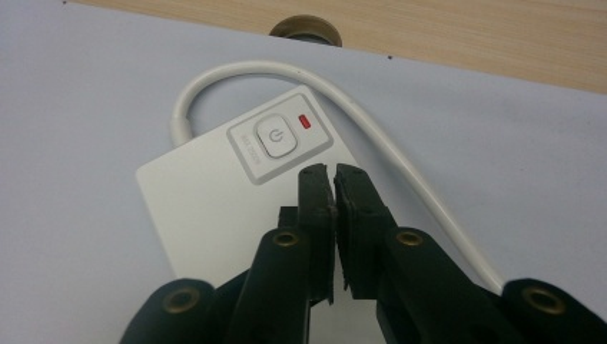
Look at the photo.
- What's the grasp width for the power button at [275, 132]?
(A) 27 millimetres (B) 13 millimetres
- B
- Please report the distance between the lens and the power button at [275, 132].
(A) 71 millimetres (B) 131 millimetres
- B
